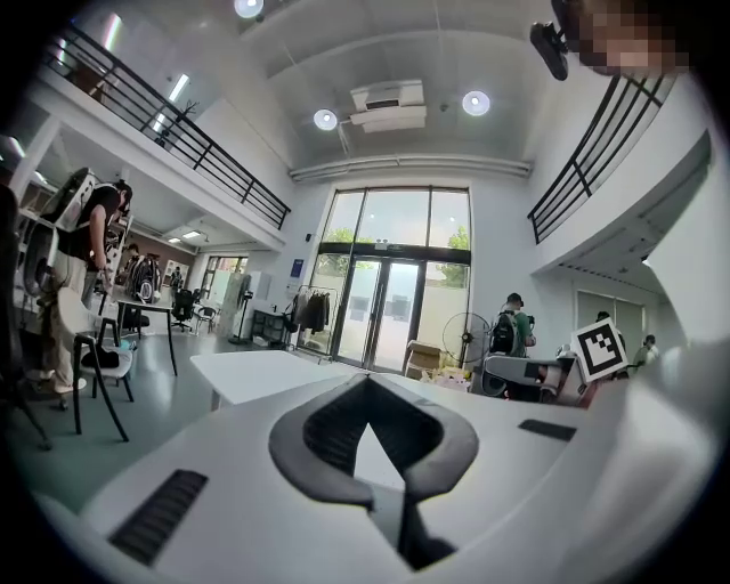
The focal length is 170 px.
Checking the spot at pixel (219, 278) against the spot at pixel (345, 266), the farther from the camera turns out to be the spot at pixel (219, 278).
